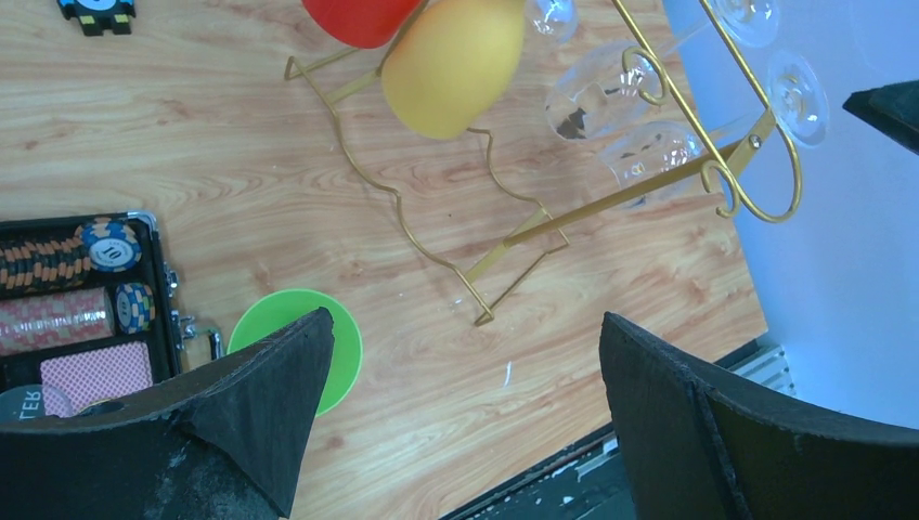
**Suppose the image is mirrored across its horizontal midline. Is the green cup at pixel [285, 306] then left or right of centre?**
left

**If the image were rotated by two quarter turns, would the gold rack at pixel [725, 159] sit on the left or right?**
left

